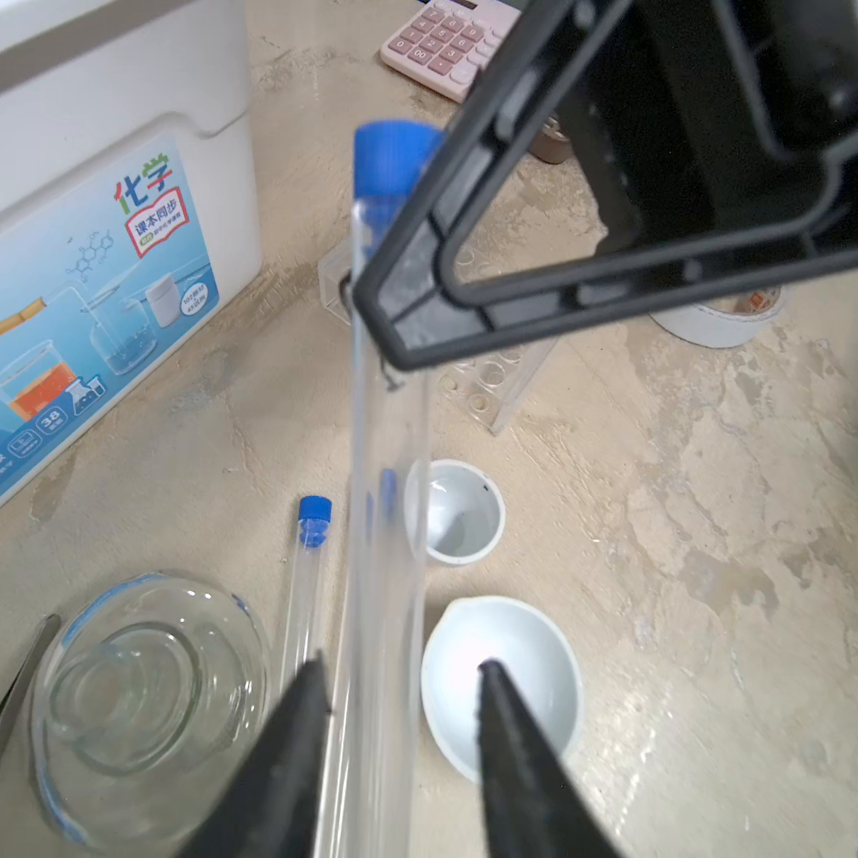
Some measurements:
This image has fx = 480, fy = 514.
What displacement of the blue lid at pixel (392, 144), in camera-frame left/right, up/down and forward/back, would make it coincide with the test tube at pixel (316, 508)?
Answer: 3.9 cm left; 8.1 cm down; 15.4 cm forward
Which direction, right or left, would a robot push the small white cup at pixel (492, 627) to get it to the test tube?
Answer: left
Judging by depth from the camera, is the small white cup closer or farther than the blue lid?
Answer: farther
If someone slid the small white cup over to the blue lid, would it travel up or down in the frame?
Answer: up
